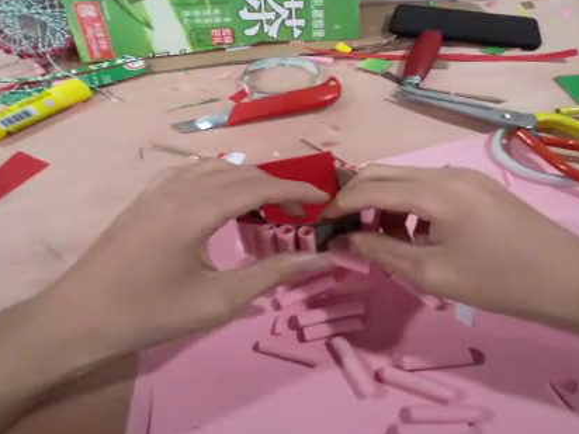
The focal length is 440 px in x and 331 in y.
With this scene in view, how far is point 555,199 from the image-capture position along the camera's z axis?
0.335 meters

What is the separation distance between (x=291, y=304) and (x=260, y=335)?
0.095 ft

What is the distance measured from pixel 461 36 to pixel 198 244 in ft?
1.467

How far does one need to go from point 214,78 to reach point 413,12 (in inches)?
10.48

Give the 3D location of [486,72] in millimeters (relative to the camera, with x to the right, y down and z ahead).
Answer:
(206, -196, 428)

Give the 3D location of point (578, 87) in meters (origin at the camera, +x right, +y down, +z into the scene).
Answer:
(0.286, -0.166, 0.408)

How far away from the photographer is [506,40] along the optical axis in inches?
17.69

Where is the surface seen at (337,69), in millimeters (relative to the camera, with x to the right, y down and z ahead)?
(52, -206, 442)

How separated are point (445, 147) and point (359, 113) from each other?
8.9 centimetres

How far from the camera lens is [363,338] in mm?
291

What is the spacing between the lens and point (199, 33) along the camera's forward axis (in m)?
0.463

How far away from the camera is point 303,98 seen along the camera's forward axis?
416 mm

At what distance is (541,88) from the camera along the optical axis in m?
0.409

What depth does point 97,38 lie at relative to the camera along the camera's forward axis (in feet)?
1.509

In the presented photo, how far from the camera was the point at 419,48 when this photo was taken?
16.96 inches

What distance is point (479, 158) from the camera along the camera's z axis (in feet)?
1.195
